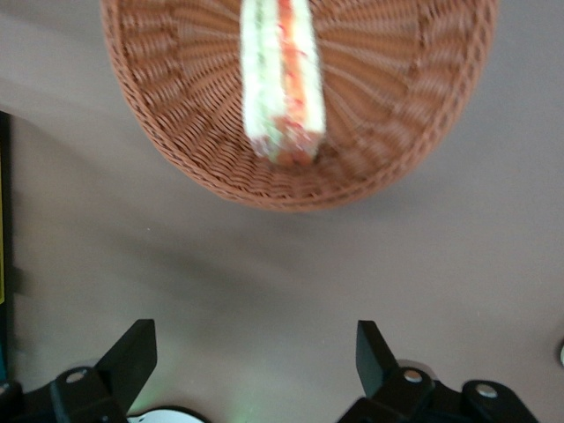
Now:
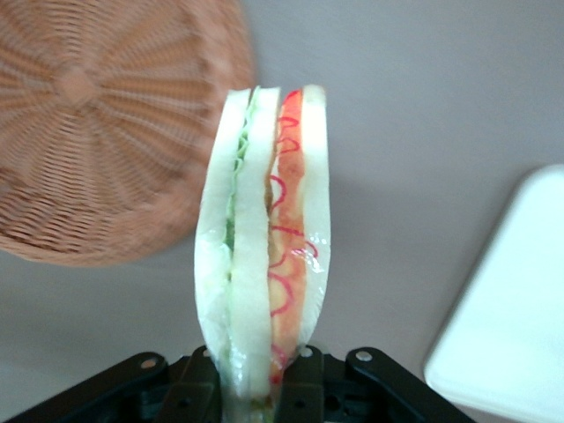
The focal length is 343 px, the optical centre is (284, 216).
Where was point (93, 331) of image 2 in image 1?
[242, 273]
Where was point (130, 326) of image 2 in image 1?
[278, 272]
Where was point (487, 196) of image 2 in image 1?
out of view
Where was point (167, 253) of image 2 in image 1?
[331, 207]
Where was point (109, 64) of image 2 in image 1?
[326, 14]
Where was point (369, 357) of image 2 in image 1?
on the gripper
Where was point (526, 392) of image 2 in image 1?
out of view
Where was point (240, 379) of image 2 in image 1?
moved
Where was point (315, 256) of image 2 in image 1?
moved
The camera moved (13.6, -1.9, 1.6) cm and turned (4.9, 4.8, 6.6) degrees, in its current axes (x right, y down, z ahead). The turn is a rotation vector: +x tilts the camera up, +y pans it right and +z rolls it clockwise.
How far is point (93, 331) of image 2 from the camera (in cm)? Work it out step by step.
Same point in image 1: (242, 273)
Lens distortion: small
With the camera's turn undone = (242, 273) rotated by (-4.9, -4.8, -6.6) degrees = (220, 311)
Disparity in x = 220 - 93 = 127 px
Pixels from centre = 220 - 284 = -64 px
Depth = (focal length * move right - pixels from centre * move ahead) / disparity = (343 * 13.6 - (-64) * 1.6) / 127 = (4664.8 - (-102.4)) / 127 = 4767.2 / 127 = 37.5 cm
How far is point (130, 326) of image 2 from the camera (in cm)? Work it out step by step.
Same point in image 1: (278, 272)
Lens distortion: small
With the camera's turn undone = (278, 272) rotated by (-4.9, -4.8, -6.6) degrees = (257, 305)
Disparity in x = 257 - 130 = 127 px
Pixels from centre = 257 - 284 = -27 px
Depth = (focal length * move right - pixels from centre * move ahead) / disparity = (343 * 13.6 - (-27) * 1.6) / 127 = (4664.8 - (-43.2)) / 127 = 4708 / 127 = 37.1 cm
